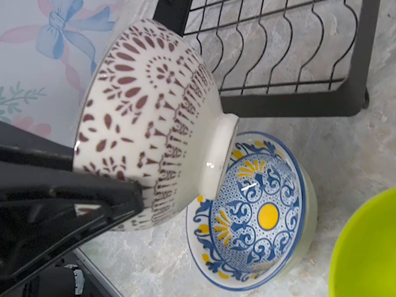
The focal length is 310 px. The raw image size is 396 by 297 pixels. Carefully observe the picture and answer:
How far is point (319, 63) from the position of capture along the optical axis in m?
0.324

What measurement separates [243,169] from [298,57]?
5.82 inches

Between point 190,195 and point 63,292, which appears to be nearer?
point 190,195

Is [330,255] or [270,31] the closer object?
[330,255]

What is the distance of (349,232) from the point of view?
177 mm

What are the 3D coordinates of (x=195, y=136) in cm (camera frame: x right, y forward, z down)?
(0.0, 16.0, -0.5)

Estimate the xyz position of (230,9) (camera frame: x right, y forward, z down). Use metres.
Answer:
(0.052, 0.453, -0.187)

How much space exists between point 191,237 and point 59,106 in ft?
1.884

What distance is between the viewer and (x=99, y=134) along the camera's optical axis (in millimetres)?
144

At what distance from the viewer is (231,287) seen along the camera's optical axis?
232 millimetres

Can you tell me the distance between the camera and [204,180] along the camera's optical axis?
0.571 feet

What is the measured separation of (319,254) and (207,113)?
0.183 m

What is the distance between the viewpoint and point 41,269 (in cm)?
15.6

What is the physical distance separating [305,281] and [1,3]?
0.695 m

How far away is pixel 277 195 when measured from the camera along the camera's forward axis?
276mm

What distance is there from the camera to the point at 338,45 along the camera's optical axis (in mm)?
314

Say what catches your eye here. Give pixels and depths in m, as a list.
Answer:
- blue-and-yellow bowl (250, 212): 0.293 m

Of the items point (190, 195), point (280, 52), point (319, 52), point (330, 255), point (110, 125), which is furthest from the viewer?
point (280, 52)
